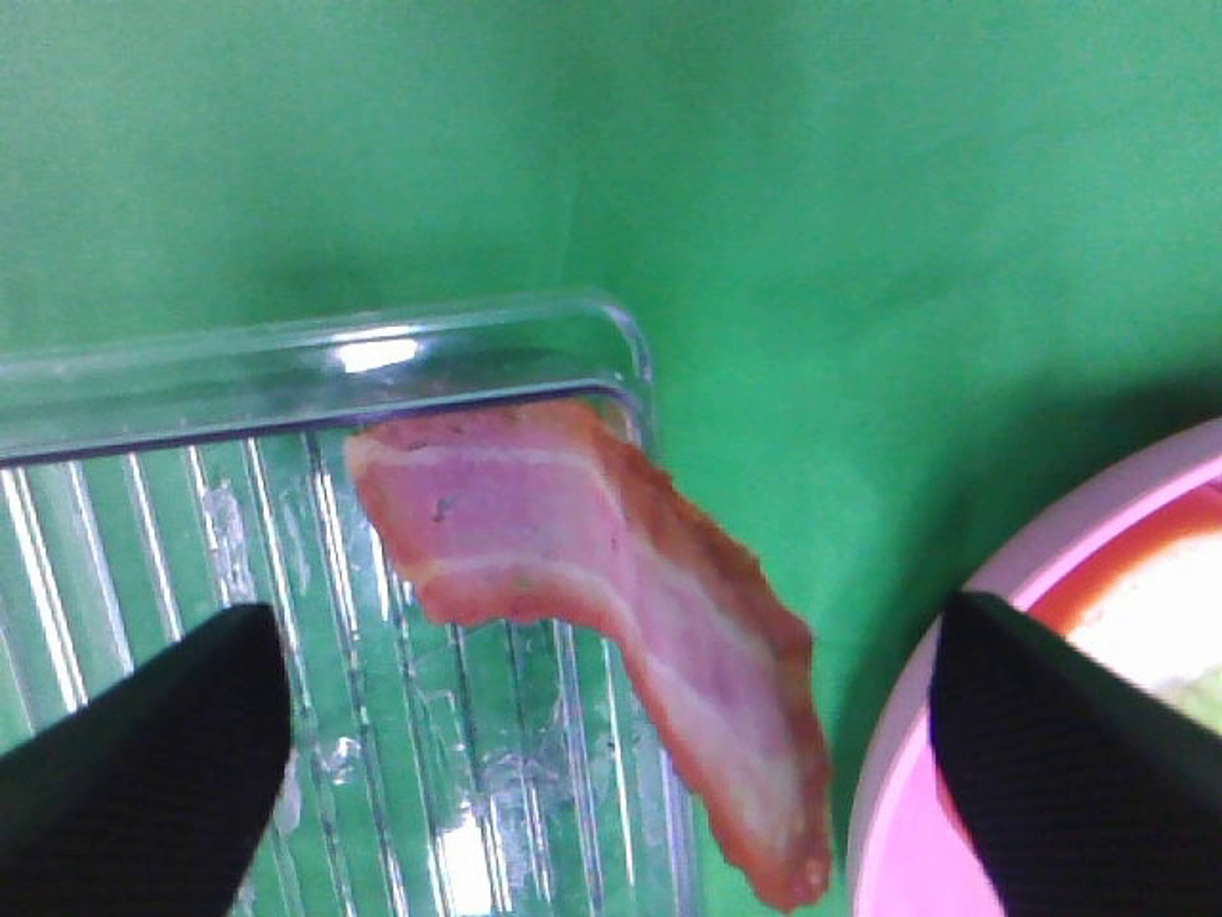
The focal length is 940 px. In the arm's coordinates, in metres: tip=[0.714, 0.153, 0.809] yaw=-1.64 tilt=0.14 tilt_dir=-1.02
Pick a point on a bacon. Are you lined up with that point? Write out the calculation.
Bacon: pixel (520, 514)
Going straight down, the gripper lands at: (563, 486)
Error right in the picture: about -0.008 m
Error up in the picture: about -0.008 m
Picture right, in the arm's axes = (cos(yaw), sin(yaw)) = (cos(-1.64), sin(-1.64)) = (-0.069, -0.998)
Picture up, in the arm's axes = (-sin(yaw), cos(yaw)) = (0.998, -0.069)
Move = error right * picture right + error up * picture up = -0.008 * (-0.069, -0.998) + (-0.008) * (0.998, -0.069) = (-0.007, 0.009) m
New position = tip + move = (0.714, 0.153) + (-0.007, 0.009) = (0.707, 0.162) m
Length of the move = sqrt((-0.007)^2 + 0.009^2) = 0.011 m
Lined up (within 0.02 m)? 0.011 < 0.02, so yes
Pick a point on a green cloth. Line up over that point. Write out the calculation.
Green cloth: pixel (905, 237)
Going straight down, the gripper lands at: (563, 486)
Error right in the picture: about 0.069 m
Error up in the picture: about 0.047 m
Picture right, in the arm's axes = (cos(yaw), sin(yaw)) = (cos(-1.64), sin(-1.64)) = (-0.069, -0.998)
Picture up, in the arm's axes = (-sin(yaw), cos(yaw)) = (0.998, -0.069)
Move = error right * picture right + error up * picture up = 0.069 * (-0.069, -0.998) + 0.047 * (0.998, -0.069) = (0.042, -0.072) m
New position = tip + move = (0.714, 0.153) + (0.042, -0.072) = (0.756, 0.081) m
Length of the move = sqrt(0.042^2 + (-0.072)^2) = 0.083 m
Already lined up (within 0.02 m)? 0.083 >= 0.02, so no
